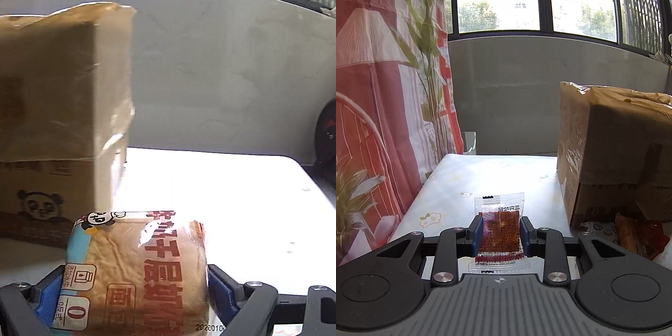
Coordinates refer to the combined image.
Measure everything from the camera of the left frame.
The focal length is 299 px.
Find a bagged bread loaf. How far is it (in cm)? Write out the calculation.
Location: (142, 281)
Endpoints: (63, 276), (206, 281)
Apparent size = sqrt((206 - 63)^2 + (281 - 276)^2) = 143 px
Real size ≈ 5.7 cm
Distance from the camera = focal length * real size / apparent size = 299 * 5.7 / 143 = 11.9 cm
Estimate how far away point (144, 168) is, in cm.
46.1
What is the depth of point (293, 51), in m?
1.364
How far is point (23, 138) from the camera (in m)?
0.229
